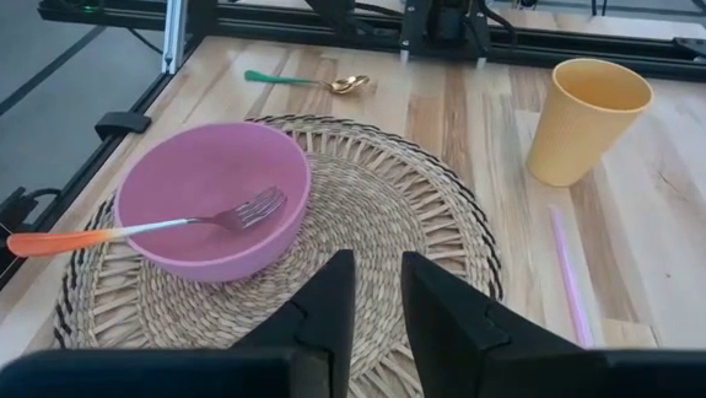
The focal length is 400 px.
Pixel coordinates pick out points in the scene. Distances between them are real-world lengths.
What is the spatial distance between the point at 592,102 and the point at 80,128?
6.635 ft

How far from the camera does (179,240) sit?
0.33 m

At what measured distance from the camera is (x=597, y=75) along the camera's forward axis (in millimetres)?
374

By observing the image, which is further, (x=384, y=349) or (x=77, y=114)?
(x=77, y=114)

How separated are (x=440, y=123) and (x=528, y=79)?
0.16 meters

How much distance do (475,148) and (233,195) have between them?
0.27 m

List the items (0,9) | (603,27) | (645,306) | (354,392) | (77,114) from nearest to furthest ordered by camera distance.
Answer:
(354,392) → (645,306) → (603,27) → (77,114) → (0,9)

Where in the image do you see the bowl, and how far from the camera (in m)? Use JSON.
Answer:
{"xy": [211, 197], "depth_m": 0.360}

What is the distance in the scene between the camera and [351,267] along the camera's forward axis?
9.5cm

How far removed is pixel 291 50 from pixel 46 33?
2.55 meters

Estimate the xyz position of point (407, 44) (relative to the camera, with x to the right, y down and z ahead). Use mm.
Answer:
(74, -211, 549)

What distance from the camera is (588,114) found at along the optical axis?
0.34 m

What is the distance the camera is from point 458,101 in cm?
50.5

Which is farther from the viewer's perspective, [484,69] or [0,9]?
[0,9]

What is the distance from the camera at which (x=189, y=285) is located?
1.055 ft

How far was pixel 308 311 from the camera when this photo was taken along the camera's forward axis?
70 millimetres

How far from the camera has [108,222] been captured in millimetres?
363

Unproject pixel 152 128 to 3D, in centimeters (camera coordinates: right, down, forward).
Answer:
(-23.6, -8.3, 46.1)
